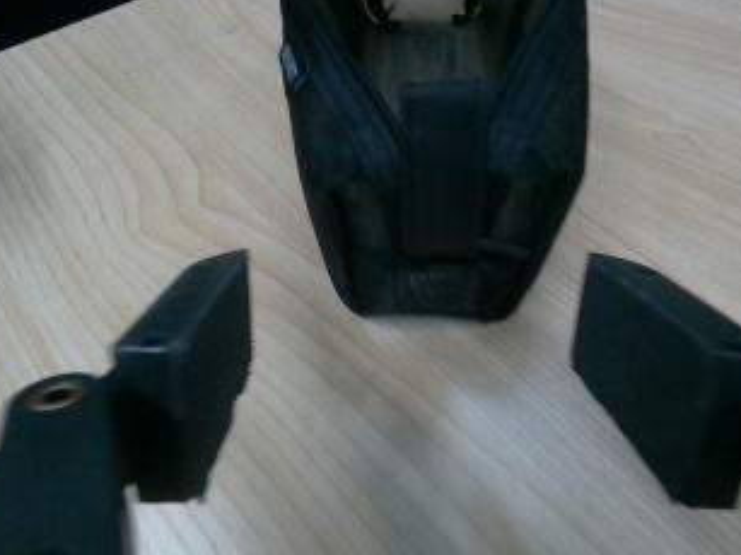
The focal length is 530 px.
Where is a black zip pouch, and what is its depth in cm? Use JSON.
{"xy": [438, 107], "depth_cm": 10.8}
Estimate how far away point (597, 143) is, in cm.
21.9
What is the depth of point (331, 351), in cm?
16.6
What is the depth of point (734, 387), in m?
0.066
